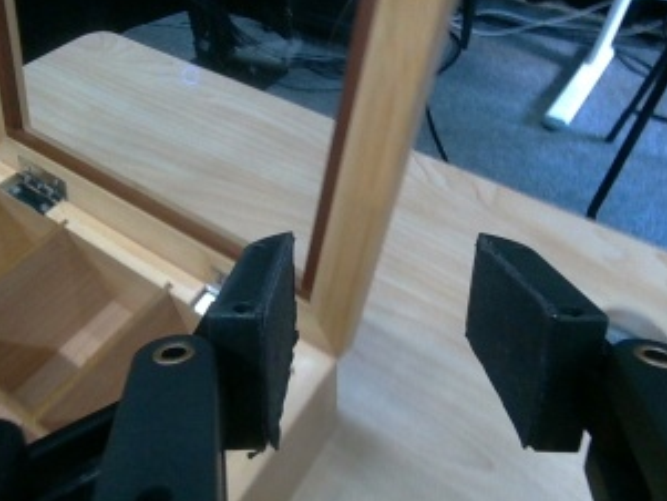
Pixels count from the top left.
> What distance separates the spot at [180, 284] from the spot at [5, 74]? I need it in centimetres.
roughly 12.6 cm
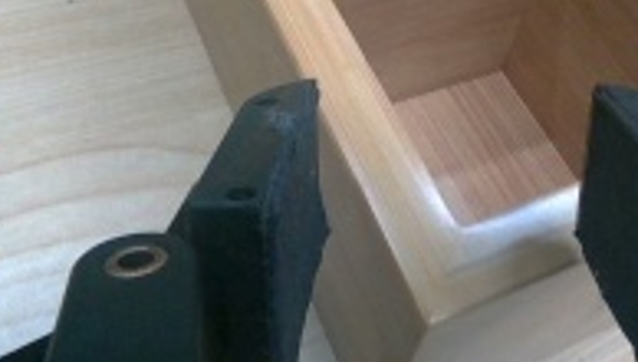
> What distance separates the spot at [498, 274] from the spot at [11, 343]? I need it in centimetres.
roughly 11.9 cm
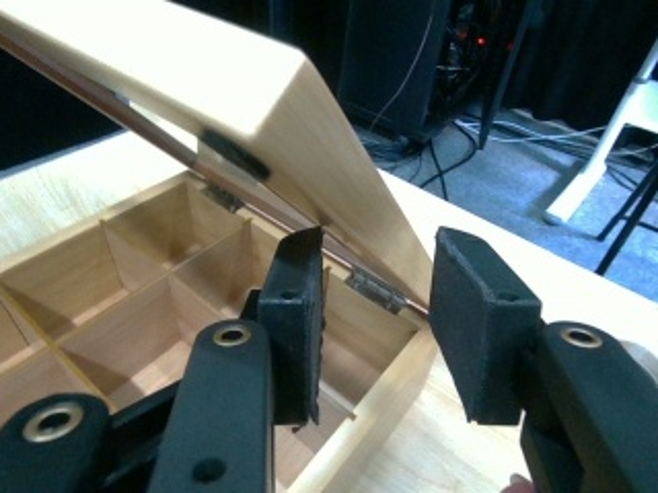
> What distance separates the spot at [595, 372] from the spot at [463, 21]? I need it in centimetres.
roughly 183.0 cm
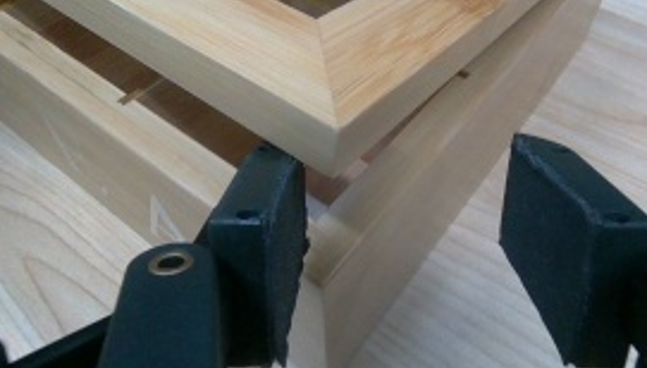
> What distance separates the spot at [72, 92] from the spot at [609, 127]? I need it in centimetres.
roughly 22.4 cm
